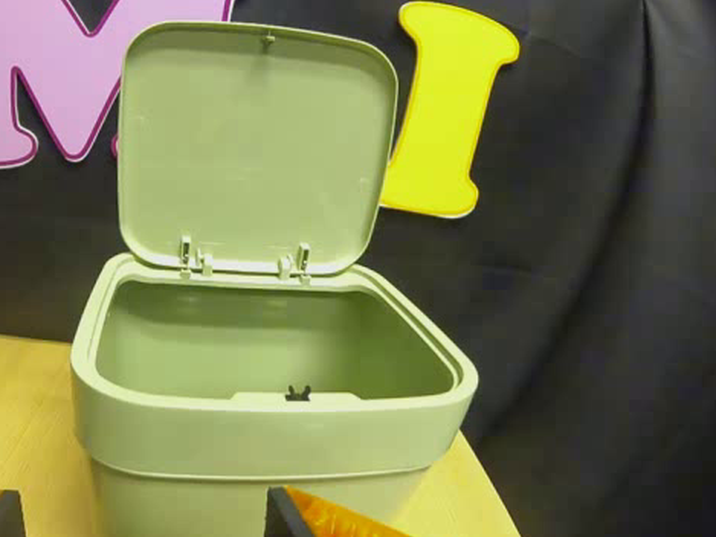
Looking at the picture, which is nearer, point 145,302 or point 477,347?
point 145,302

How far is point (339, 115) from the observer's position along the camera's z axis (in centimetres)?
32.7

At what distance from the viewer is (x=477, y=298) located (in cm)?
73.0

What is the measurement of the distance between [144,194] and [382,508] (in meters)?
0.268

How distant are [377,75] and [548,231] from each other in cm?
47.1

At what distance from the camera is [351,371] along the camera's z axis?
39.4cm

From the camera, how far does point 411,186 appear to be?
609 mm

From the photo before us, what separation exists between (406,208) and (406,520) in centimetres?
40.6

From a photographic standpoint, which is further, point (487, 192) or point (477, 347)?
point (477, 347)

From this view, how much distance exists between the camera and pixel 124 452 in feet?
0.557

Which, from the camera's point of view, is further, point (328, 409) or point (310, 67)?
point (310, 67)

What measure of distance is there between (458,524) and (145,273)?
445mm

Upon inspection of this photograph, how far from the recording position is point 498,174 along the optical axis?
2.065 feet

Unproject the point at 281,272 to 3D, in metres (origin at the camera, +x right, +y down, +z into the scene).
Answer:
(-0.056, 0.003, 0.360)

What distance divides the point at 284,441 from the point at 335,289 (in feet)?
0.629

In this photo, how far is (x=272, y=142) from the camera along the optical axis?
0.322m

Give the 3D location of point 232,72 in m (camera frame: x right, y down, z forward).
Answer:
(-0.069, -0.145, 0.290)

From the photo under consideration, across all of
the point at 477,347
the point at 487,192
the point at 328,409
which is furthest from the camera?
the point at 477,347

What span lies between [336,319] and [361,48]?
0.232 m

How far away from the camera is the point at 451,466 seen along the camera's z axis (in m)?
0.578

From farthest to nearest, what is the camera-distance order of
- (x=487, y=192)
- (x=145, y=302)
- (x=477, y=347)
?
(x=477, y=347) → (x=487, y=192) → (x=145, y=302)

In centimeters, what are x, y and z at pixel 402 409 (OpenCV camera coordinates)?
(2.3, 6.7, 20.7)

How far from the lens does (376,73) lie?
12.56 inches
